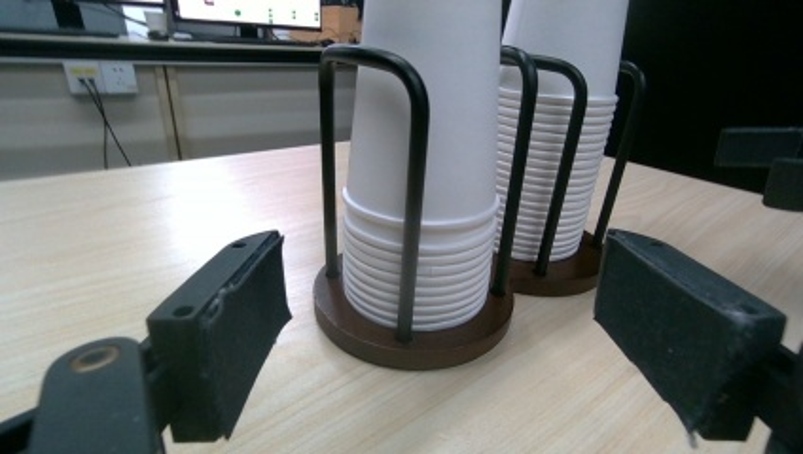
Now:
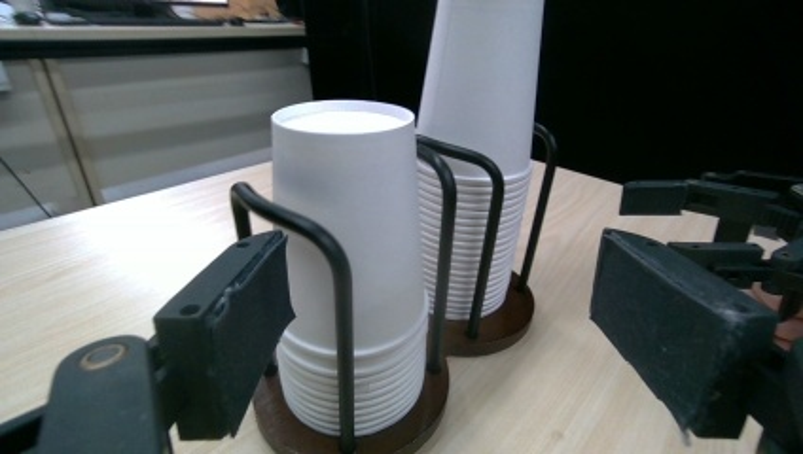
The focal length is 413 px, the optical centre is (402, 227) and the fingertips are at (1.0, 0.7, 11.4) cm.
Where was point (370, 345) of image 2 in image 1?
[439, 217]
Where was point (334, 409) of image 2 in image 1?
[394, 293]
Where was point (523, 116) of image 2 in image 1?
[611, 45]
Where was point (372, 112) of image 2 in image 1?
out of view
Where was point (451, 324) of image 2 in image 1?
[517, 263]
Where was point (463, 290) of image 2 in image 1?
[533, 225]
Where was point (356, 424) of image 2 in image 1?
[415, 314]
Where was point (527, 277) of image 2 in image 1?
[602, 235]
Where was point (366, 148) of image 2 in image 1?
out of view
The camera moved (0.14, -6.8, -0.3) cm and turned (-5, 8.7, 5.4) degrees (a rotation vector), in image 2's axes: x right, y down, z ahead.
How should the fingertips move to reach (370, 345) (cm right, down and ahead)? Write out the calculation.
Same point in image 1: (439, 217)
Lens distortion: small
Without the rotation = (439, 217) rotated by (5, -8.7, -5.4) degrees = (373, 180)
Parallax in y = 180 - 345 = -165 px
Pixels from centre = 180 - 227 = -47 px
Depth = (focal length × move down - pixels from centre × move ahead) / parallax = (413 × (-6.8) - (-47) × (-0.3)) / (-165) = (-2808.4 - 14.1) / (-165) = -2822.5 / (-165) = 17.1 cm
Right of the camera = (x - centre x) × depth / focal length = (370 - 402) × 17.1 / 413 = -1.3 cm
Down from the camera = (y - centre y) × depth / focal length = (345 - 227) × 17.1 / 413 = 4.9 cm
Offset = (right, down, depth) - fingertips = (-1.3, 4.9, 17.1) - (1.0, 0.7, 11.4) = (-2.3, 4.2, 5.7) cm
Would the fingertips close on that exact spot? no
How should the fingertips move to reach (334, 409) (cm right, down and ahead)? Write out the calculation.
Same point in image 1: (394, 293)
Lens distortion: small
Without the rotation = (394, 293) rotated by (5, -8.7, -5.4) degrees = (336, 261)
Parallax in y = 261 - 409 = -148 px
Pixels from centre = 261 - 227 = 34 px
Depth = (focal length × move down - pixels from centre × move ahead) / parallax = (413 × (-6.8) - 34 × (-0.3)) / (-148) = (-2808.4 - (-10.2)) / (-148) = -2798.2 / (-148) = 18.9 cm
Right of the camera = (x - centre x) × depth / focal length = (334 - 402) × 18.9 / 413 = -3.1 cm
Down from the camera = (y - centre y) × depth / focal length = (409 - 227) × 18.9 / 413 = 8.3 cm
Offset = (right, down, depth) - fingertips = (-3.1, 8.3, 18.9) - (1.0, 0.7, 11.4) = (-4.1, 7.6, 7.5) cm
Would the fingertips close on that exact spot? no
